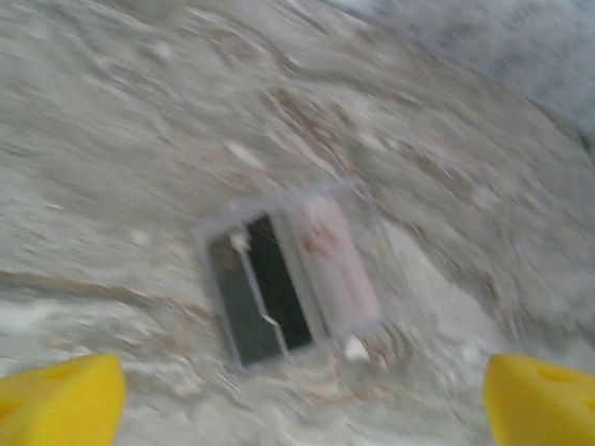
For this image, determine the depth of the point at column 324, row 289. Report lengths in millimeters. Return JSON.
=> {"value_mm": 260}
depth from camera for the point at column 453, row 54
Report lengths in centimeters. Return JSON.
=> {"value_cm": 60.7}
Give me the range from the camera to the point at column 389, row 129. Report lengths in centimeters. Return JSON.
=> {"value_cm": 46.2}
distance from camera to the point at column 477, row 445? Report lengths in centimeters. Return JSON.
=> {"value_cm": 34.3}
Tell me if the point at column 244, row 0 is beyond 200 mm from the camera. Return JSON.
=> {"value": true}
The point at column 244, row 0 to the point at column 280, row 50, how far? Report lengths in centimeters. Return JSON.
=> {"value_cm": 6.6}
